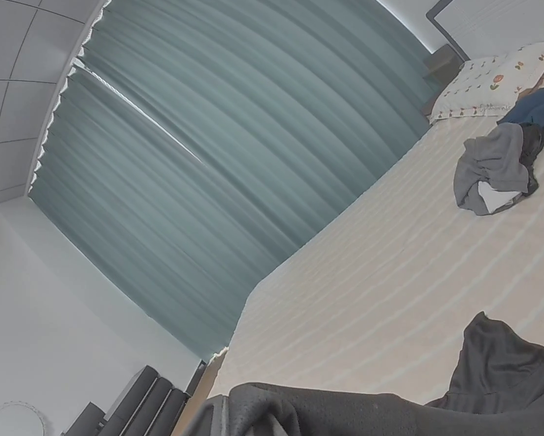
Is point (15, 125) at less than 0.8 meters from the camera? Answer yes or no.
No
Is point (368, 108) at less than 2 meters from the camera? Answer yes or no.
Yes
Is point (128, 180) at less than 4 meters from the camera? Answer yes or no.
Yes
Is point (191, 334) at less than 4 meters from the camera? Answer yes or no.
Yes
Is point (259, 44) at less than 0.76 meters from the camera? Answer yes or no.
No
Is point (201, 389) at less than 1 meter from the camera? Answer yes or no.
No
